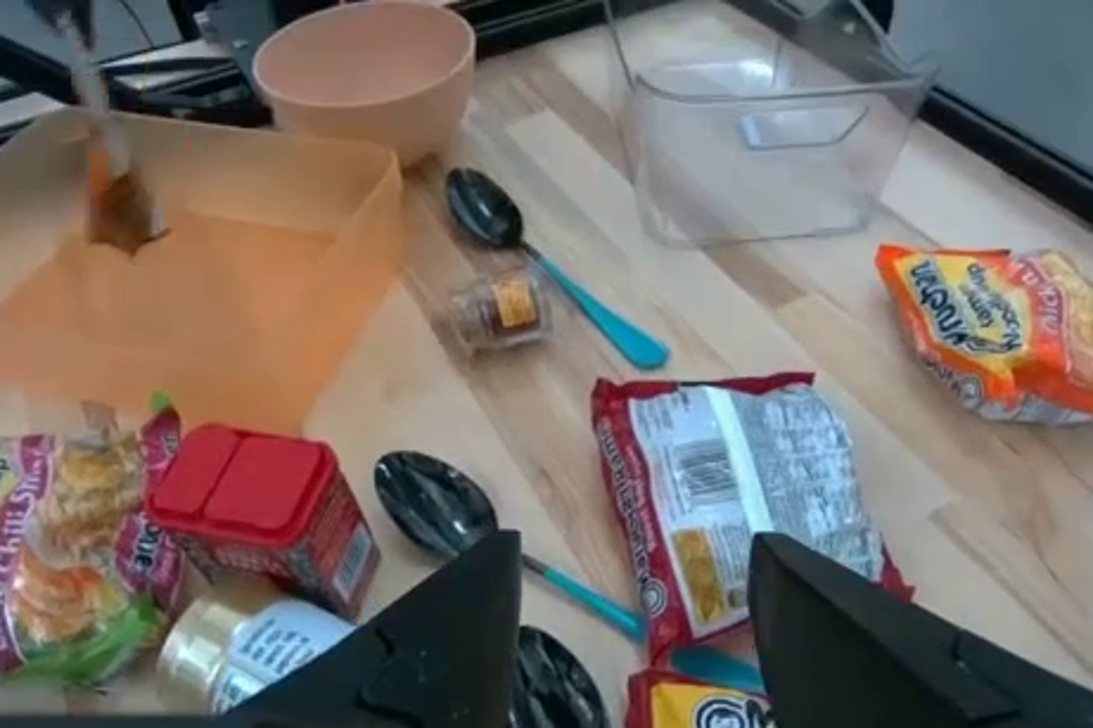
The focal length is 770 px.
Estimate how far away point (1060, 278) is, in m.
0.393
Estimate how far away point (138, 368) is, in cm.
37.7
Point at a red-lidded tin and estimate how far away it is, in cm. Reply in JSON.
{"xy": [257, 508], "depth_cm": 28.4}
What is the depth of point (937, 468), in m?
0.381
